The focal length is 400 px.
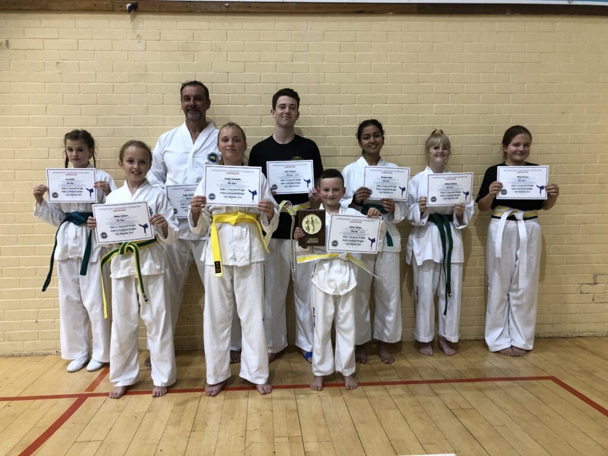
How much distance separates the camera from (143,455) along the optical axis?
6.95 ft

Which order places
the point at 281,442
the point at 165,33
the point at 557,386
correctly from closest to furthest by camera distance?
the point at 281,442, the point at 557,386, the point at 165,33

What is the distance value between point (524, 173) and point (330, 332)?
1.97 m

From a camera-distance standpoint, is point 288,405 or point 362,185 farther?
point 362,185

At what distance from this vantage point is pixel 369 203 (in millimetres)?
3127

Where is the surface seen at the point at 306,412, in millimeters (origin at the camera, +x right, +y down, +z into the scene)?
(16, 1138, 2494)

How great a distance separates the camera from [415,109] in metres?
3.56

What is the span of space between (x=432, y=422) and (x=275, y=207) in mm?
1639

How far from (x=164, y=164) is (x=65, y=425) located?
1912mm

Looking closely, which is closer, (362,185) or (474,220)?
(362,185)

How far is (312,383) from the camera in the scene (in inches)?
111

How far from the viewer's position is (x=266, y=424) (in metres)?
2.38

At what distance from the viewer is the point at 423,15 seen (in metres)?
3.49

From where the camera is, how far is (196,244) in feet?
10.4

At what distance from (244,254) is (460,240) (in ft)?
5.86

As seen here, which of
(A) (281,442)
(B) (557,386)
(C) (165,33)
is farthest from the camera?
(C) (165,33)

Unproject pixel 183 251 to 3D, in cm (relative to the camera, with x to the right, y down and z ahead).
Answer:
(-98, 19, 328)

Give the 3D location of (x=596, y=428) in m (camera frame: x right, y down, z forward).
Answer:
(1.69, 1.16, 2.33)

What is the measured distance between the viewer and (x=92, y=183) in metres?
2.93

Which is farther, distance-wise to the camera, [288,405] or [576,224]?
[576,224]

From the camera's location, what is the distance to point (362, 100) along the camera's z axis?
11.5 ft

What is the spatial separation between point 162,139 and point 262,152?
818 mm

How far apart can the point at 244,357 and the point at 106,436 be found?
3.00 ft
